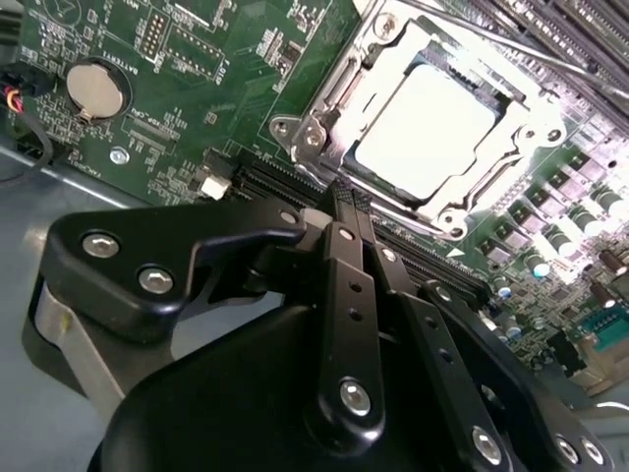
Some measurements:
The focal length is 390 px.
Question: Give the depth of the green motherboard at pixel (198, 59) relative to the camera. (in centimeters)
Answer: Looks like 14.1 cm.

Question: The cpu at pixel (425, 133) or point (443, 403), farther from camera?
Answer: I think the cpu at pixel (425, 133).

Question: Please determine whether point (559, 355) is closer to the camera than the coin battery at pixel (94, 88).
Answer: no

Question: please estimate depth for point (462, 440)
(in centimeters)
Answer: I'd estimate 6.2 cm.

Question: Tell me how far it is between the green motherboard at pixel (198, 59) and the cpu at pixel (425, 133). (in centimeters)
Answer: About 8.8 cm, straight-line.

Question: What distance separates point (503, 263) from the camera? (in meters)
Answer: 0.192 m.

